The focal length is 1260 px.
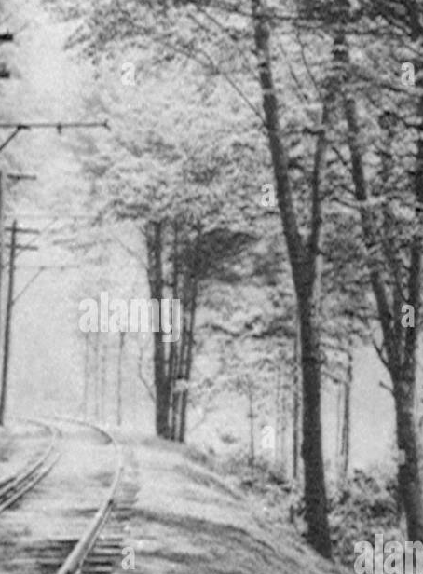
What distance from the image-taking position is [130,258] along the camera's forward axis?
46.0 metres

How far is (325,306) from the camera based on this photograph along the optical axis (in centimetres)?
2533

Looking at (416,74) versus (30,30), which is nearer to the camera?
(416,74)

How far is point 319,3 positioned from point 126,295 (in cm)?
3616

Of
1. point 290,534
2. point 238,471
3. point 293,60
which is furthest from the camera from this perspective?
point 238,471

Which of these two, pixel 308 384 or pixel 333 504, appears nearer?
pixel 308 384

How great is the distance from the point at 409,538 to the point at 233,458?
19.8 metres

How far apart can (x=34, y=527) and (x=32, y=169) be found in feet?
96.4

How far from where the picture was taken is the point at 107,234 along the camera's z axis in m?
40.9

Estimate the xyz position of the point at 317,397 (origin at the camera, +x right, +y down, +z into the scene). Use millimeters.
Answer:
(1541, 1616, 18419)

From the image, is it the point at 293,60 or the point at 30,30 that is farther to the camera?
the point at 30,30

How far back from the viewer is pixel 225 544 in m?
15.7

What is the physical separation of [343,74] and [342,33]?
1.41 metres

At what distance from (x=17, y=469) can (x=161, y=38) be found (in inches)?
509

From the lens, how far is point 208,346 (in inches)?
1761

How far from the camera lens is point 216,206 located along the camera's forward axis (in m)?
22.2

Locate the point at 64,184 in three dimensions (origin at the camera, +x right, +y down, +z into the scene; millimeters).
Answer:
(-4753, -3328, 40699)

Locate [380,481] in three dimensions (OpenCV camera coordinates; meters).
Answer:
(4.32, 4.98, 32.27)

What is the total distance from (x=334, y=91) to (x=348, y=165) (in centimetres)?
716

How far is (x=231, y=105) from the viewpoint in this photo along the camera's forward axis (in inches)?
795

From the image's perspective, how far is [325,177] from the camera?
21.3 meters

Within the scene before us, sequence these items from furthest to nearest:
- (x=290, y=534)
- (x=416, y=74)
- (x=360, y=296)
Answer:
(x=360, y=296)
(x=290, y=534)
(x=416, y=74)

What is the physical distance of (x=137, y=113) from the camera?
2648 centimetres
